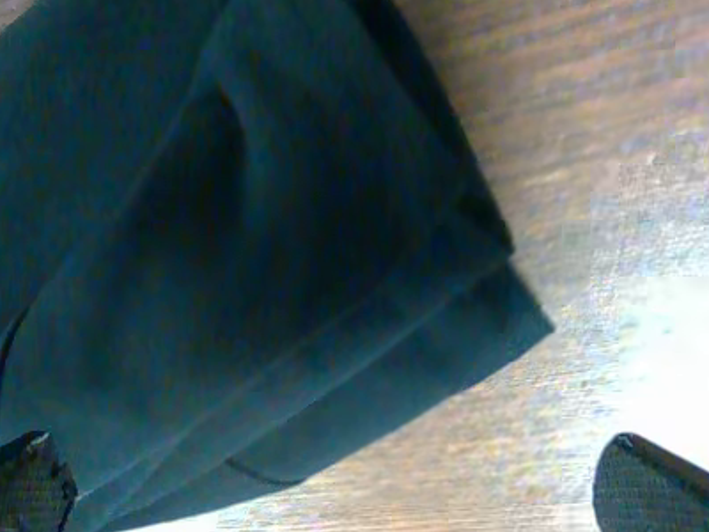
(1) Camera distance of the spot at (305, 284) (inches)?
Solution: 5.3 inches
(2) Camera distance of the spot at (514, 151) (inches)?
Solution: 5.0 inches
(3) Camera distance of the spot at (649, 348) (inches)?
Solution: 5.2 inches
(4) Camera distance of the spot at (98, 123) (inches)?
Solution: 5.6 inches
(5) Camera distance of the spot at (94, 15) (inches)?
Solution: 5.3 inches
(6) Camera distance of the spot at (330, 288) (inches)?
Solution: 5.3 inches
(7) What's the z-distance of the spot at (608, 266) from the camera (inches)?
Solution: 5.1 inches
(8) How far from the spot at (305, 284) is the spot at (330, 288) (inches)?
Solution: 0.2 inches
